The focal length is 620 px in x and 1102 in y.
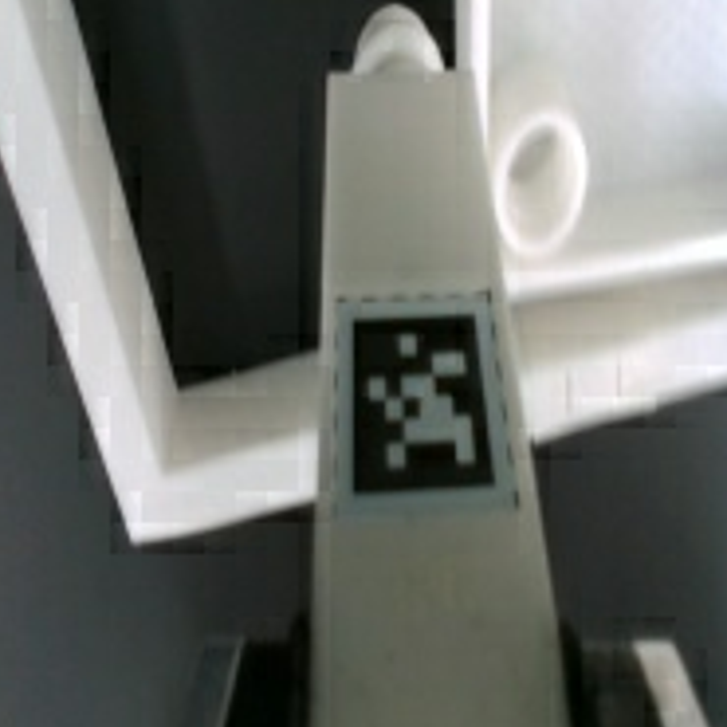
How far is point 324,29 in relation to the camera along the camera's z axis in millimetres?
226

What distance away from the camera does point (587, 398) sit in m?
0.250

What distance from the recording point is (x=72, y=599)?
328 millimetres

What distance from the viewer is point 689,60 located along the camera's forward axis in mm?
230

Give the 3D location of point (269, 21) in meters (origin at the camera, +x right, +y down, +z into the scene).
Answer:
(-0.034, -0.069, 0.225)

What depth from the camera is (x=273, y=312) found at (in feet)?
0.875

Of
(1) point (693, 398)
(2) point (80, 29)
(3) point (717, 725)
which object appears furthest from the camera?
(3) point (717, 725)

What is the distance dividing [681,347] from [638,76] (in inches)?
2.49

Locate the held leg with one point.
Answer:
(426, 379)

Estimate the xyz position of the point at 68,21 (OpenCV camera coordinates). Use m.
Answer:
(-0.100, -0.066, 0.218)

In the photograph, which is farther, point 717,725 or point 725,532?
point 717,725

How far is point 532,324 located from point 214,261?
13.2 centimetres

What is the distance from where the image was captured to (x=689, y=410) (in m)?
0.292

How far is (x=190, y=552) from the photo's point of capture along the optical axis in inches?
12.54

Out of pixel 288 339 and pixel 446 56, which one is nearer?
pixel 446 56

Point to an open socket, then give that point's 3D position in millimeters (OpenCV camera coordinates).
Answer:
[544,178], at (69, -40, 235)

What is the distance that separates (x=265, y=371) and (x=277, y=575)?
0.259 feet

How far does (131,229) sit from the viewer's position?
0.251m

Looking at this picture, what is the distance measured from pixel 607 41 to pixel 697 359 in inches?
3.22
